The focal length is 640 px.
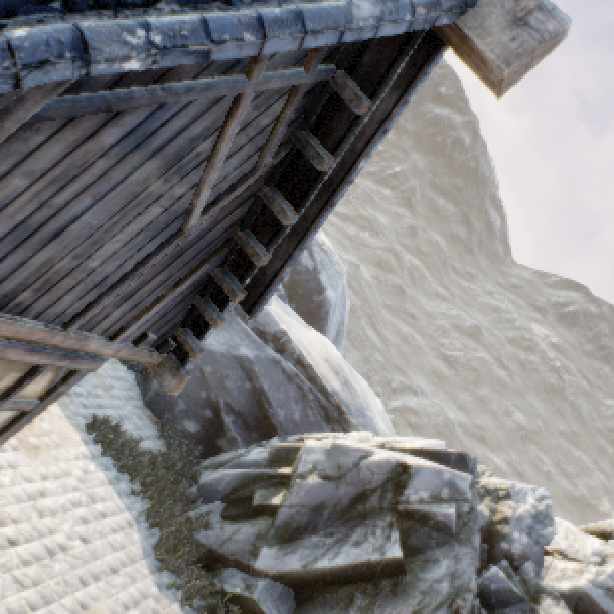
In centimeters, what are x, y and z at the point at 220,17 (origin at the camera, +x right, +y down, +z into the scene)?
(-28, -95, 212)

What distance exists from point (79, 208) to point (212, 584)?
8429mm

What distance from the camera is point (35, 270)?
3342 mm

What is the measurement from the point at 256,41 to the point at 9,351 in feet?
7.79

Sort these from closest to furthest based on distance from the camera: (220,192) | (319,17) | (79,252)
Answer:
(319,17)
(79,252)
(220,192)

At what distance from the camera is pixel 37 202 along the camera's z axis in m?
2.93

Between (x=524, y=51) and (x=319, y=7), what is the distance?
1057mm

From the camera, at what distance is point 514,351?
78.7 metres

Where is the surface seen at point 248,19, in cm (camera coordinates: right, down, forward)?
(-19, -97, 217)

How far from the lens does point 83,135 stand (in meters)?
2.77

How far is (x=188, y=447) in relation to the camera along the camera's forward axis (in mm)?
13305

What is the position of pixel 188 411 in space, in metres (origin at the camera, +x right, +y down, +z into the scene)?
(-2.51, 2.23, 13.88)

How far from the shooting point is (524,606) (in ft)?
32.6

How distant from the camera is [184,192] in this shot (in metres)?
3.64

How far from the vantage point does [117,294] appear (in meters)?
4.12

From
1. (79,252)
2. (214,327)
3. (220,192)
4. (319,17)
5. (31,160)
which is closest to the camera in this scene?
(319,17)

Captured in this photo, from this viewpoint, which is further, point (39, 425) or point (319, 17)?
point (39, 425)

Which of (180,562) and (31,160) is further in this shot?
(180,562)

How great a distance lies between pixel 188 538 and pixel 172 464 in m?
1.89

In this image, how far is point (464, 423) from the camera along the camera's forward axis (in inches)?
2117

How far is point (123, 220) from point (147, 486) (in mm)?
8322

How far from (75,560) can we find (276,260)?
5.63 meters

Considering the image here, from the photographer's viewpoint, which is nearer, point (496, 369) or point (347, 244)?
point (347, 244)
